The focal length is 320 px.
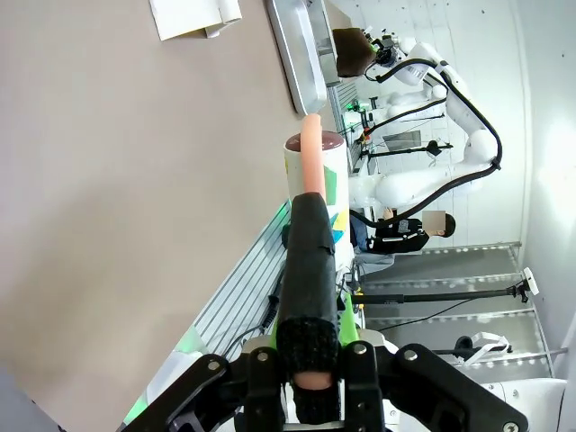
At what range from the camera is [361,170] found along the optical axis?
8.270 feet

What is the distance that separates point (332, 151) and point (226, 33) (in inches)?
18.42

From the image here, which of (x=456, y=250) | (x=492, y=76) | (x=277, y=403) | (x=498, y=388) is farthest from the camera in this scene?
(x=456, y=250)

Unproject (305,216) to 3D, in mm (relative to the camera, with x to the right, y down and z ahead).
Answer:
(5, -7, 147)

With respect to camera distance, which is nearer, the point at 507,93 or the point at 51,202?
the point at 51,202

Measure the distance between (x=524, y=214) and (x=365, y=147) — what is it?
2.481 m

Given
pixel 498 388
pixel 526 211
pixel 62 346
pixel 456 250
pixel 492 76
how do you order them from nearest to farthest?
pixel 62 346
pixel 498 388
pixel 492 76
pixel 526 211
pixel 456 250

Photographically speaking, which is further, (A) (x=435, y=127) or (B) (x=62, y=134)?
(A) (x=435, y=127)

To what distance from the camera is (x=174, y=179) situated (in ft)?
1.261

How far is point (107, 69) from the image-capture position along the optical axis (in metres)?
0.276

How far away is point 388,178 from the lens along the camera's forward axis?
1021 mm

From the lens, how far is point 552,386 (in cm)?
26.7

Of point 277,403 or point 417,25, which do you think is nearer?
point 277,403

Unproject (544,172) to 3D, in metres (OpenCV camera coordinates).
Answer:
(2.715, -0.657, 2.758)

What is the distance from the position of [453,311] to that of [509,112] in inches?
96.71

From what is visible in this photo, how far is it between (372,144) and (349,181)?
6.757ft

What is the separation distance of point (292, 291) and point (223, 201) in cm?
40.1

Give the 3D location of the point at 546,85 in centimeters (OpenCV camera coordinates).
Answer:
(248.0, -145.6, 226.8)

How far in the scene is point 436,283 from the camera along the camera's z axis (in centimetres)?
401.3

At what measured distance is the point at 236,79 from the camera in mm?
532

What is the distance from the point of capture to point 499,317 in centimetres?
323.7

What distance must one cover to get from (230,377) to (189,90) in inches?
16.53

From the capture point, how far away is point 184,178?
1.319 ft
